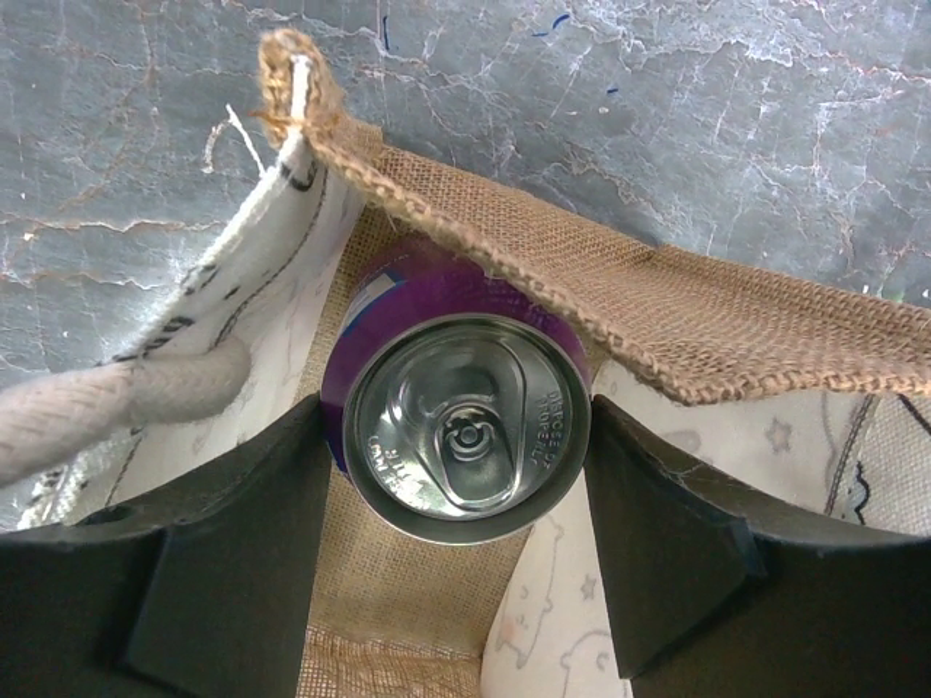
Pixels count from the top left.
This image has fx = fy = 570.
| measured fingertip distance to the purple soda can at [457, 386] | 3.2 cm |
